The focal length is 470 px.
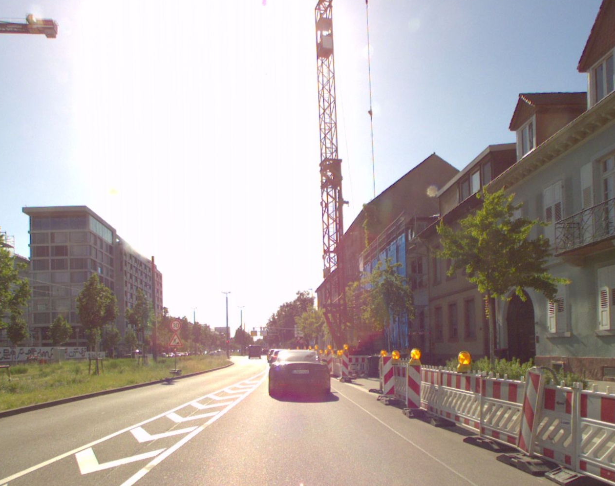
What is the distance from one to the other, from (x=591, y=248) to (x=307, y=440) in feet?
42.1

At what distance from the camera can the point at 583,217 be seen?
17.5m

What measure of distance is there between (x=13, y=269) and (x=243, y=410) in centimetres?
1080

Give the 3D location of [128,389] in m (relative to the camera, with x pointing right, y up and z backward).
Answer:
(-6.50, -5.15, -15.96)

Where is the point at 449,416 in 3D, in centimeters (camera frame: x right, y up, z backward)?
(262, -319, -860)

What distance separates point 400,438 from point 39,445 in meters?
5.89

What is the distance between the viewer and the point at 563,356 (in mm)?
17652

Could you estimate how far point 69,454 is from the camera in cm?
613

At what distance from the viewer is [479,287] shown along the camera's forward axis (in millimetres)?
16840

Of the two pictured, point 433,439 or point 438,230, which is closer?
point 433,439

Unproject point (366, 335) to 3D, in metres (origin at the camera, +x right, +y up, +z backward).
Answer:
(3.88, -6.28, -32.01)

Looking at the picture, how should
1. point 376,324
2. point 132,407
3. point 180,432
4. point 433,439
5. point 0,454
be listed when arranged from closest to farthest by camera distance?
point 0,454 < point 433,439 < point 180,432 < point 132,407 < point 376,324

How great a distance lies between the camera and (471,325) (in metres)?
25.8

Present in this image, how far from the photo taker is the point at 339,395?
47.3ft

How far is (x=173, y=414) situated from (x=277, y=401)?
3.47 meters

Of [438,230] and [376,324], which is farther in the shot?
[376,324]

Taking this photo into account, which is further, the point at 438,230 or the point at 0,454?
the point at 438,230

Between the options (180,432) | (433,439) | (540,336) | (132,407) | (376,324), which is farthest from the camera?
(376,324)

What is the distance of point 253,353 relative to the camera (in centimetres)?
7389

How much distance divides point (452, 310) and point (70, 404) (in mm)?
22257

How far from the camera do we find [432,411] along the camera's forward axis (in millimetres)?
9553

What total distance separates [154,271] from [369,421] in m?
35.0

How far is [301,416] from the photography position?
9.85 m
